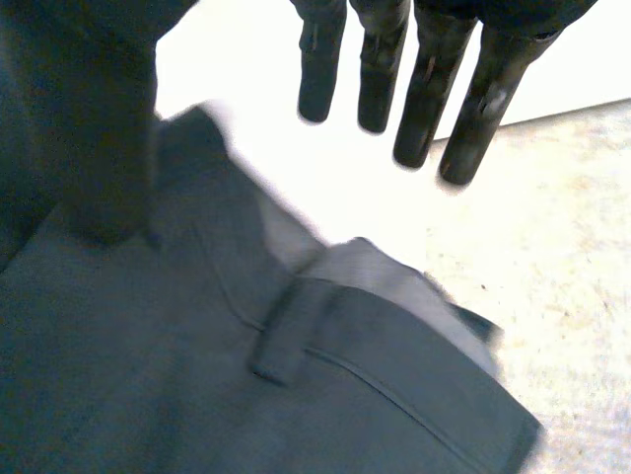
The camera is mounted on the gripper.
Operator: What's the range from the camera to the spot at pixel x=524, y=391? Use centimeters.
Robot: 53.4 cm
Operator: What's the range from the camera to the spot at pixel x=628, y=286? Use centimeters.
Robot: 54.2 cm
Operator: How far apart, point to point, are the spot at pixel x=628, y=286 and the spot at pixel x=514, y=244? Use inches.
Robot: 6.4 in
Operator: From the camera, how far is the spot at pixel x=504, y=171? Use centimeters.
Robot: 74.2 cm
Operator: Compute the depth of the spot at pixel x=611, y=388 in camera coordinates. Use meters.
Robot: 0.491 m
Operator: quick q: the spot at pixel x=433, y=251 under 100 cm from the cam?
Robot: Yes
